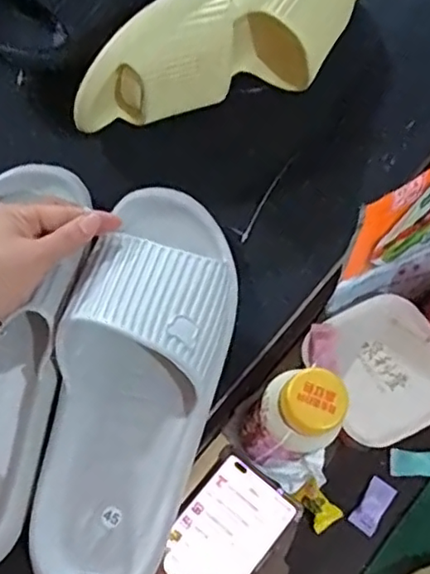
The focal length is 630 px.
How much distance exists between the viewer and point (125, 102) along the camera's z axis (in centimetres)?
50.7

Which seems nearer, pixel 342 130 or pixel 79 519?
pixel 79 519

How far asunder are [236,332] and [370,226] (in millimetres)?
126

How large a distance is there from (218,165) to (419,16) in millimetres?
235

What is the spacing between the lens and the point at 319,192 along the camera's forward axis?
20.96 inches

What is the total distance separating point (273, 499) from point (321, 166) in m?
0.285

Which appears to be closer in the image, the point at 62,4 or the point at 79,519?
the point at 79,519

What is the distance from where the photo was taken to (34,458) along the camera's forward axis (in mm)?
416

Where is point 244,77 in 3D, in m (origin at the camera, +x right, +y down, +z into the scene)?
(0.027, -0.191, 0.569)

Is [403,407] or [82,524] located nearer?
[82,524]

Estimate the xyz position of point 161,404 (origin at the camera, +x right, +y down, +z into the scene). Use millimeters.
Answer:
(-36, 80, 430)

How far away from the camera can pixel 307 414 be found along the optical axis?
392mm

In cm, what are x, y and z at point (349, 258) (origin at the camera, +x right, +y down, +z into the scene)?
(9.4, -2.0, 44.4)

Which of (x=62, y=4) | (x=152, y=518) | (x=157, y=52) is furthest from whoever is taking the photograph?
(x=62, y=4)

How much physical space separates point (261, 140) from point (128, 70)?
5.24 inches

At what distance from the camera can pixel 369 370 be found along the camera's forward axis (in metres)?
0.521

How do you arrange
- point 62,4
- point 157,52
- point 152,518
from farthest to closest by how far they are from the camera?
point 62,4, point 157,52, point 152,518

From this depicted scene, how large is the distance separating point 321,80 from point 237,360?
10.88 inches

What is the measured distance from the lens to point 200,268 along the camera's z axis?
453 mm

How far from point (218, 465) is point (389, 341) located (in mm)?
180

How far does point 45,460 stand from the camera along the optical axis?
16.36 inches

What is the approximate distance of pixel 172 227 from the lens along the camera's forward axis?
498 mm

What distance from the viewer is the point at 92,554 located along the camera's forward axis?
0.403 metres
